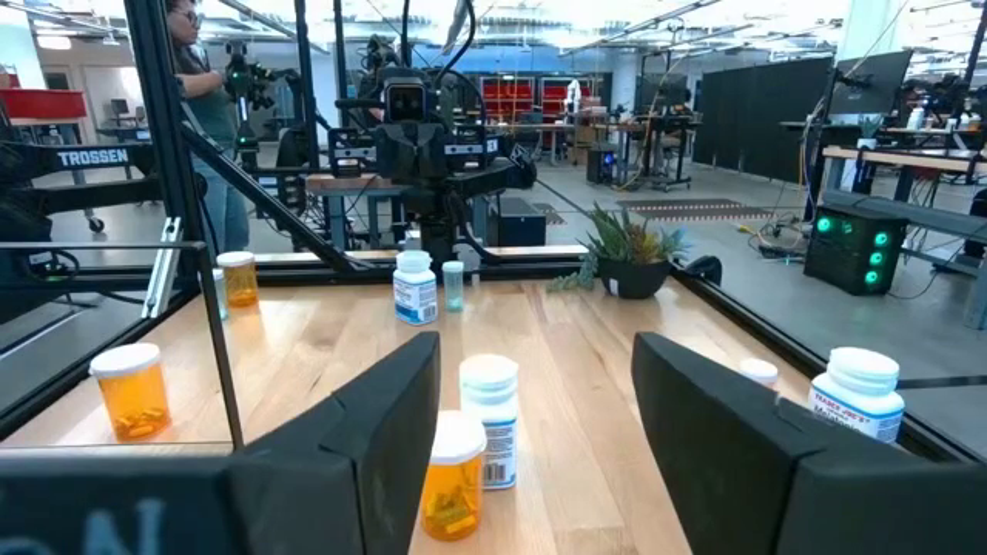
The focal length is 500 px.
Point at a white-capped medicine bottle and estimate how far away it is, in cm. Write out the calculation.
Pixel: (417, 306)
Opposite edges: (413, 250), (416, 324)
Span in the image = sqrt((416 - 413)^2 + (324 - 250)^2) = 74 px
True span: about 9.2 cm
Distance from the camera = focal length * true span / span in the image = 500 * 9.2 / 74 = 62.2 cm
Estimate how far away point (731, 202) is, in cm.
526.5
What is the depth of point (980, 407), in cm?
214.3
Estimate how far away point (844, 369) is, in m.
0.34
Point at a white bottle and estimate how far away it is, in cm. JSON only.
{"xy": [855, 400], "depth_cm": 34.1}
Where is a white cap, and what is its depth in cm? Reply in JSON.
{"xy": [457, 446], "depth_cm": 28.8}
